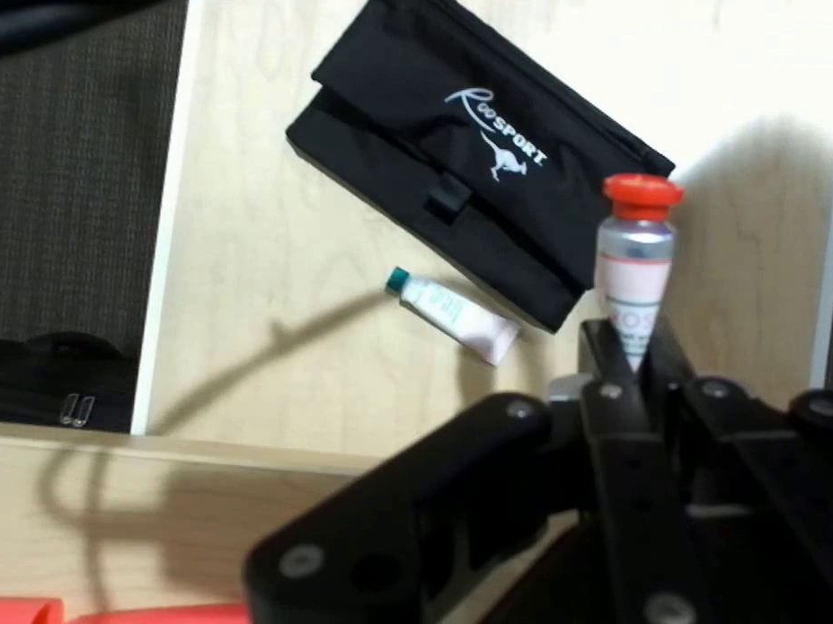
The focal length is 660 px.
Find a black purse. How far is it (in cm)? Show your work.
Location: (471, 175)
Edge pixels: (410, 235), (538, 64)
Size in pixels = √((538 − 410)² + (235 − 64)²) = 214 px
True size ≈ 10.6 cm
Distance = focal length × true size / size in pixels = 660 × 10.6 / 214 = 32.7 cm
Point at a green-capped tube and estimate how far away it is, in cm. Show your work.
Location: (457, 313)
Edge pixels: (387, 280), (510, 346)
Size in pixels = √((510 − 387)² + (346 − 280)²) = 140 px
True size ≈ 7.0 cm
Distance = focal length × true size / size in pixels = 660 × 7.0 / 140 = 33.0 cm
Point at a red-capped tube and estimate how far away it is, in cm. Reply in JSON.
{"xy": [635, 274], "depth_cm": 15.4}
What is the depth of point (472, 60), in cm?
31.9
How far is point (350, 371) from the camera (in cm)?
33.6
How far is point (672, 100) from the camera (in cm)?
33.9
